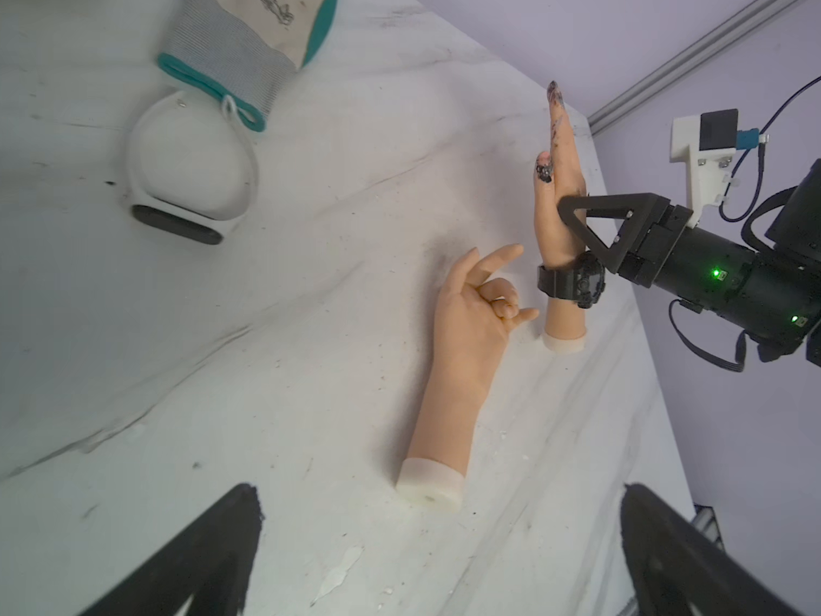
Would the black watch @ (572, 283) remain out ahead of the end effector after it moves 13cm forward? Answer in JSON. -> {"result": true}
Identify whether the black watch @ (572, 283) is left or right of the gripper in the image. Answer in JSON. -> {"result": "right"}
